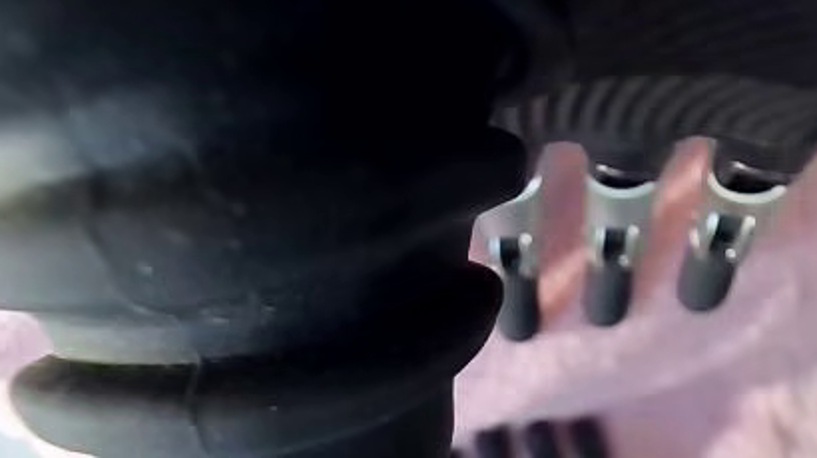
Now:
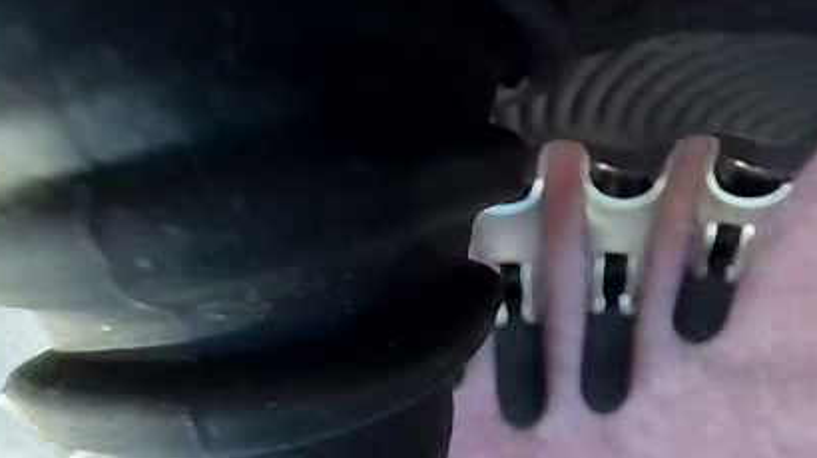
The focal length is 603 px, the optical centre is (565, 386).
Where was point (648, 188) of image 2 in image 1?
on the gripper
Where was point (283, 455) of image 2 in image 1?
on the gripper
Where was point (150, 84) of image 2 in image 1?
on the gripper
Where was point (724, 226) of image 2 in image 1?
on the gripper
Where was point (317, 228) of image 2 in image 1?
on the gripper
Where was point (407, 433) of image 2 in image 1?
on the gripper
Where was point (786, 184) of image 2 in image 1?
on the gripper
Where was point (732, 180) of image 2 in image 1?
on the gripper
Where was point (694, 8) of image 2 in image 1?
on the gripper
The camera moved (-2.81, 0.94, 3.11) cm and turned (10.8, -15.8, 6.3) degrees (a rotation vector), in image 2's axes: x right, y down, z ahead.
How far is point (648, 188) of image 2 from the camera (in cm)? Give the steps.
Same point in image 1: it moves with the camera, so can't triangulate
Depth ~ 13.9 cm
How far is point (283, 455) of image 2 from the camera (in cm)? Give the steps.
Same point in image 1: it moves with the camera, so can't triangulate
Depth ~ 6.0 cm
